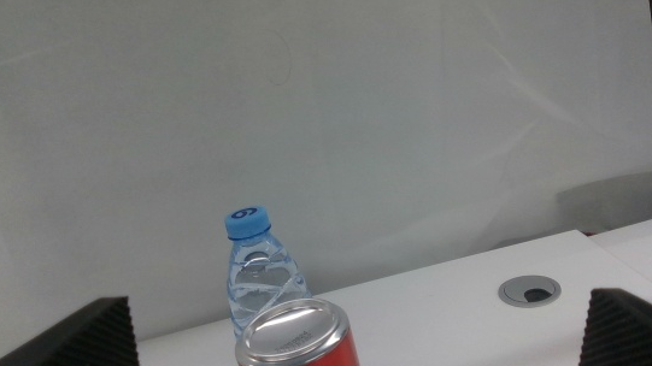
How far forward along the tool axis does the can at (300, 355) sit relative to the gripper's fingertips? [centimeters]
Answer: 13.9 cm
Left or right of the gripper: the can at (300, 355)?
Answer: left
